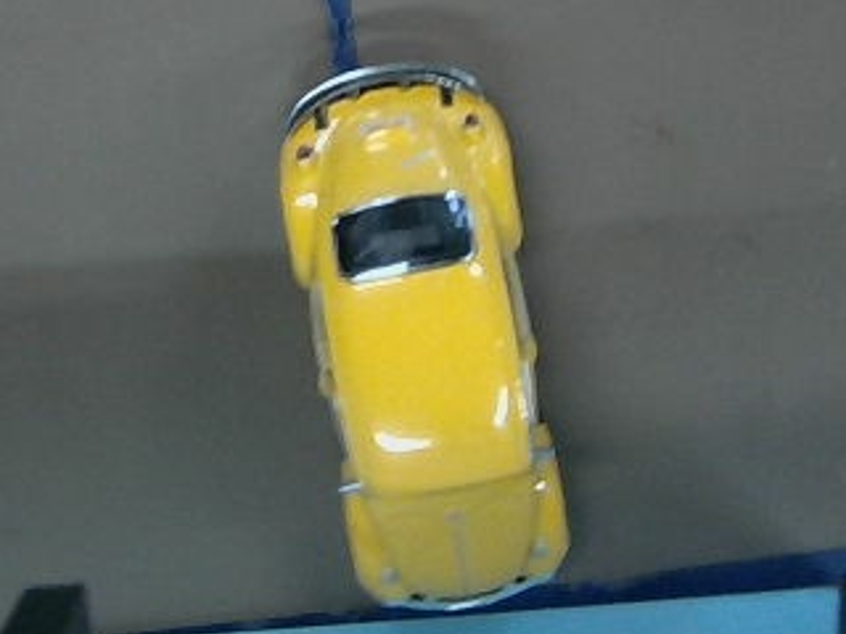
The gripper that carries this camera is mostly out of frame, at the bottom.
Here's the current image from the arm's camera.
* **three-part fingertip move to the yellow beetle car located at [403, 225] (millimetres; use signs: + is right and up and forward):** [-5, +37, +83]
